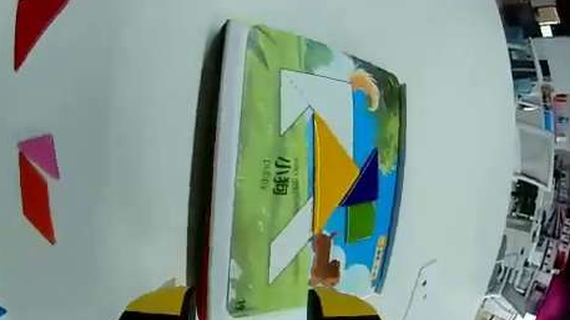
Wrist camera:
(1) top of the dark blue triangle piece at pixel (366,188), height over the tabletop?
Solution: 25 mm
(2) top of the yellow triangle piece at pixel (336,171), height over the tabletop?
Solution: 24 mm
